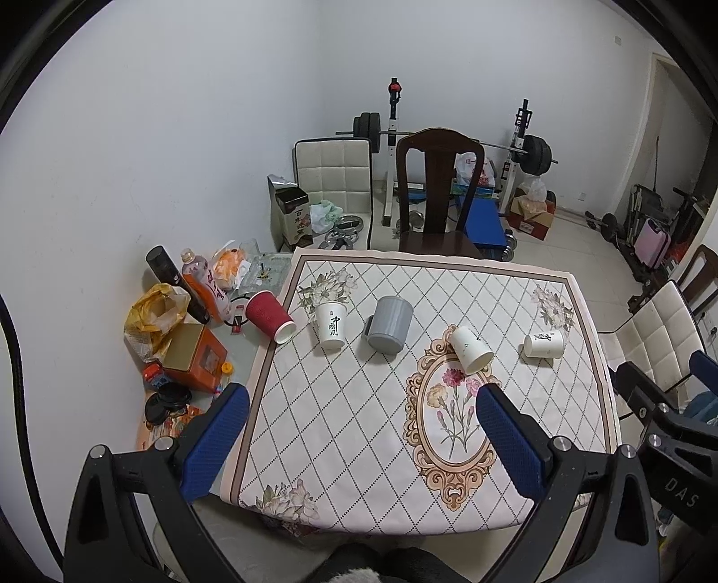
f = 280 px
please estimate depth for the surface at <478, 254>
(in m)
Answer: 1.266 metres, roughly.
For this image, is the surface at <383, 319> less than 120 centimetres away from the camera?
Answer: yes
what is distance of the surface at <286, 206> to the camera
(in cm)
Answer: I'd say 107.9 centimetres.
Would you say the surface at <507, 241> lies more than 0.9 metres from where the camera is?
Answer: yes
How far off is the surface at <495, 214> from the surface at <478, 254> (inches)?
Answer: Estimated: 29.5 inches.
